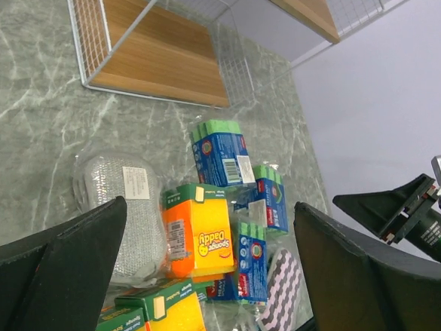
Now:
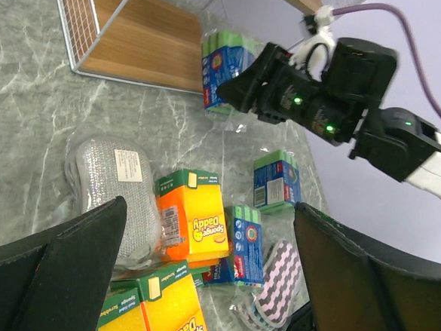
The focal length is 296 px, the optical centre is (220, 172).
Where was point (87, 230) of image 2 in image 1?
on the gripper
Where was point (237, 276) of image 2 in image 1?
[241, 294]
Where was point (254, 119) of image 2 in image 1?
[261, 131]
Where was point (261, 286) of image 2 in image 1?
[265, 304]
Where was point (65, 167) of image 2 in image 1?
[74, 183]
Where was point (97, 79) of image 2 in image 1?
[107, 93]
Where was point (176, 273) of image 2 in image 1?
[181, 292]
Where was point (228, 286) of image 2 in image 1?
[231, 304]
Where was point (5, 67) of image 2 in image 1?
[17, 82]
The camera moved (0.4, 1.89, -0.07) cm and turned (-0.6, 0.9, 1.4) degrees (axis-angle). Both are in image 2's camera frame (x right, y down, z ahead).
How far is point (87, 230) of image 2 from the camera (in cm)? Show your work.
Match in image 1: it moves with the camera, so can't triangulate
Depth ~ 10.7 cm
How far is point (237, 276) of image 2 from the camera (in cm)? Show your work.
Match in image 1: (241, 294)
Lens distortion: small
With the camera's turn undone = (241, 294) rotated by (0.6, -0.9, -1.4) degrees = (239, 290)
Disparity in y = 290 - 276 = 14 px
Pixels from centre = 290 - 172 = 118 px
Depth = (focal length * move down - pixels from centre * move ahead) / disparity = (296 * 1.89 - 118 * (-0.07)) / 14 = (559.44 - (-8.26)) / 14 = 567.7 / 14 = 40.6 cm
